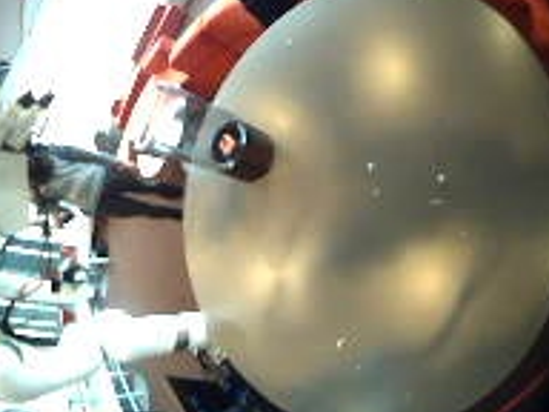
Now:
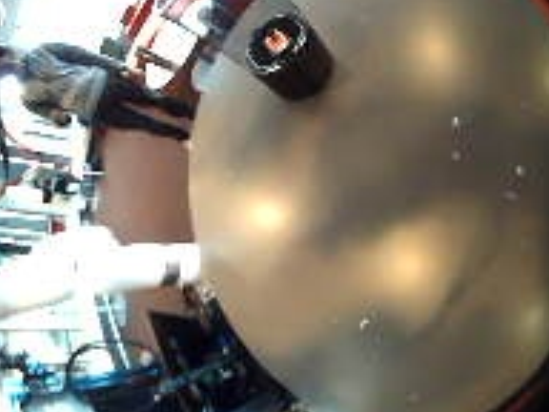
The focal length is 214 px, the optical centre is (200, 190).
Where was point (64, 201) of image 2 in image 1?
[73, 290]
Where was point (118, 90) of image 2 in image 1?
[115, 183]
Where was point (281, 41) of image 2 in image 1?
[230, 143]
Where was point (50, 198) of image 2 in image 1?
[58, 288]
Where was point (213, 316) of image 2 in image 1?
[227, 374]
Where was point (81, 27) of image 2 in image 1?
[74, 122]
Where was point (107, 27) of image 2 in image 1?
[97, 120]
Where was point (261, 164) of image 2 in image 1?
[238, 234]
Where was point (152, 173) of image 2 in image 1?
[157, 254]
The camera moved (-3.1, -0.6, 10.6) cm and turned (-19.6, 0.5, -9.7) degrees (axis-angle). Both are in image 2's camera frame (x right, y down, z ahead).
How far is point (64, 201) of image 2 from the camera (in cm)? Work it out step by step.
In image 1: (73, 290)
Lens distortion: too large to triangulate
Estimated depth: about 377.2 cm
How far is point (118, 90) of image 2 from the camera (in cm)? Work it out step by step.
In image 1: (115, 183)
Lens distortion: too large to triangulate
Estimated depth: about 125.8 cm
